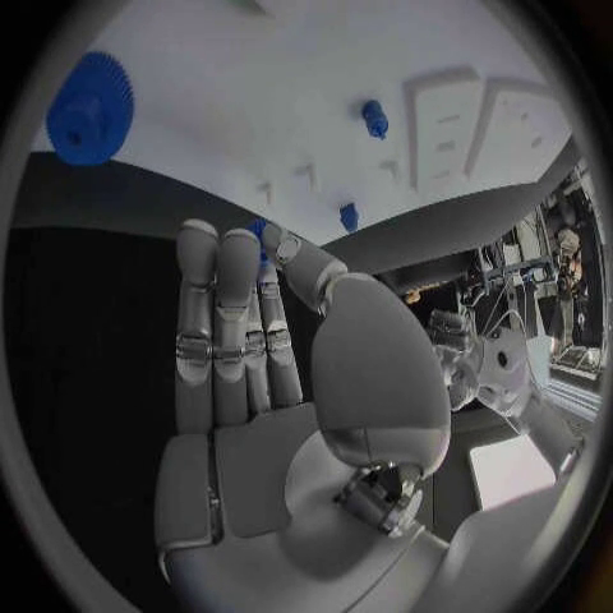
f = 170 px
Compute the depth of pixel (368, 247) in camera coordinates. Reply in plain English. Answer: Pixel (368, 247) sits about 13.2in away.
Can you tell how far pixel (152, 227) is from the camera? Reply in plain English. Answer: Somewhere near 5.7in.
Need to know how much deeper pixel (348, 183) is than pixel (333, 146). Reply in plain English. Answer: Close to 1.6in.
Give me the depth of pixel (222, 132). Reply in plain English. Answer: Somewhere near 3.1in.
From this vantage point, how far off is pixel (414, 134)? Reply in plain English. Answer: I'd say 3.4in.
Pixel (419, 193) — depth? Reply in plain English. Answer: About 6.2in.
